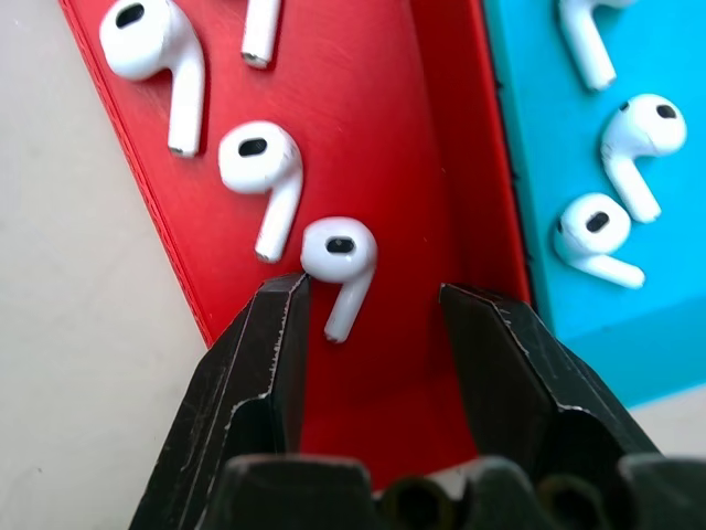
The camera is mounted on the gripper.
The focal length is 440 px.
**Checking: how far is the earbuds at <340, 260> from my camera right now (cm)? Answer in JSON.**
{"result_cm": 9}

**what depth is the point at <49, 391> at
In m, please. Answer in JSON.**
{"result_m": 0.10}

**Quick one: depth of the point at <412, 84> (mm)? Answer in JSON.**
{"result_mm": 98}

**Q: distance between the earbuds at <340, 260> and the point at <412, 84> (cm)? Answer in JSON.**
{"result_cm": 4}

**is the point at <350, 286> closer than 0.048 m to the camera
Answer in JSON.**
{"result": false}

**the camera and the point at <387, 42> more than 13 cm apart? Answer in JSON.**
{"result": false}

